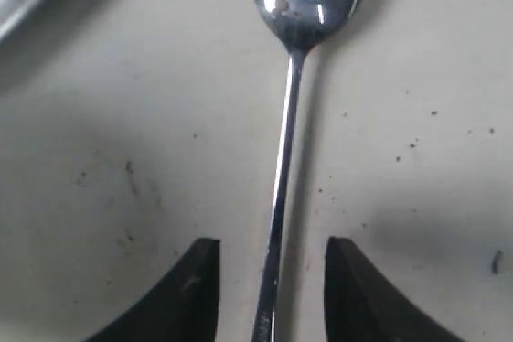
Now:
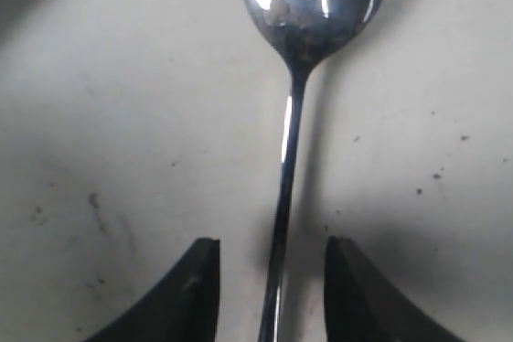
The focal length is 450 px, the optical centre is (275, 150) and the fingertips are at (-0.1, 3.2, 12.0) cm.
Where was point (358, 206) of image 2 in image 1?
[348, 173]
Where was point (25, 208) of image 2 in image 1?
[72, 172]
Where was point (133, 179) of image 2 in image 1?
[162, 149]
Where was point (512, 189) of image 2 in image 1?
[477, 157]
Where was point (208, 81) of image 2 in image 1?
[224, 68]
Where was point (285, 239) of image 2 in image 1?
[284, 203]
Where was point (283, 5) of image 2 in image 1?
[284, 3]
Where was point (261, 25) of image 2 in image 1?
[268, 19]
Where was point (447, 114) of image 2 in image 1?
[418, 93]
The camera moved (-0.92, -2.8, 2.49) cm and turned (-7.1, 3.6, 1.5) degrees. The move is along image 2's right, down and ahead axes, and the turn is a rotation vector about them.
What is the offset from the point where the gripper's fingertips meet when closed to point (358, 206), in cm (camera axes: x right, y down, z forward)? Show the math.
Match in image 1: (348, 173)
Lens distortion: small
Corrected for the turn = (348, 173) rotated by (7.1, -3.6, -1.5) degrees = (319, 116)
Disparity in y = 116 - 206 = -90 px
Pixels from centre = 116 - 150 = -34 px
Depth = (focal length * move down - pixels from centre * move ahead) / disparity = (450 * (-2.8) - (-34) * 2.49) / (-90) = (-1260 - (-84.66)) / (-90) = -1175.34 / (-90) = 13.1 cm
Right of the camera = (x - centre x) * depth / focal length = (358 - 275) * 13.1 / 450 = 2.4 cm
Down from the camera = (y - centre y) * depth / focal length = (206 - 150) * 13.1 / 450 = 1.6 cm
Offset = (right, down, depth) - fingertips = (2.4, 1.6, 13.1) - (-0.1, 3.2, 12.0) = (2.5, -1.6, 1.1) cm
Between the fingers? no
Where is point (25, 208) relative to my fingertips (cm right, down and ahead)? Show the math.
Match in image 1: (72, 172)
Lens distortion: small
Corrected for the turn = (72, 172) rotated by (7.1, -3.6, -1.5) degrees = (37, 122)
Disparity in y = 122 - 208 = -86 px
Pixels from centre = 122 - 150 = -28 px
Depth = (focal length * move down - pixels from centre * move ahead) / disparity = (450 * (-2.8) - (-28) * 2.49) / (-86) = (-1260 - (-69.72)) / (-86) = -1190.28 / (-86) = 13.8 cm
Right of the camera = (x - centre x) * depth / focal length = (25 - 275) * 13.8 / 450 = -7.7 cm
Down from the camera = (y - centre y) * depth / focal length = (208 - 150) * 13.8 / 450 = 1.8 cm
Offset = (right, down, depth) - fingertips = (-7.7, 1.8, 13.8) - (-0.1, 3.2, 12.0) = (-7.6, -1.4, 1.8) cm
Between the fingers? no
